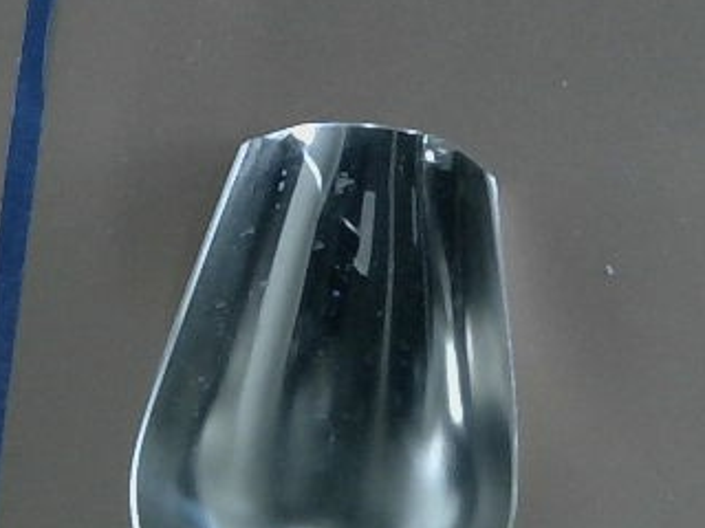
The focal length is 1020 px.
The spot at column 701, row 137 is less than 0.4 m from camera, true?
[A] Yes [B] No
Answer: A
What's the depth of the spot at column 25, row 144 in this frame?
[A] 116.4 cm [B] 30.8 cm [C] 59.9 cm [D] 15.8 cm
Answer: B
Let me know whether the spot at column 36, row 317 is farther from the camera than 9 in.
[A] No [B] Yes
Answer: B
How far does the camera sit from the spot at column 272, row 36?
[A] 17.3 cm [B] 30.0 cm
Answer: B
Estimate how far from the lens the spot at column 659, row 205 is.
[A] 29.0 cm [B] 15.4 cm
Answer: A
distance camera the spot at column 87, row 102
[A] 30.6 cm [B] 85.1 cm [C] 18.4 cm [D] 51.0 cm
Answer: A
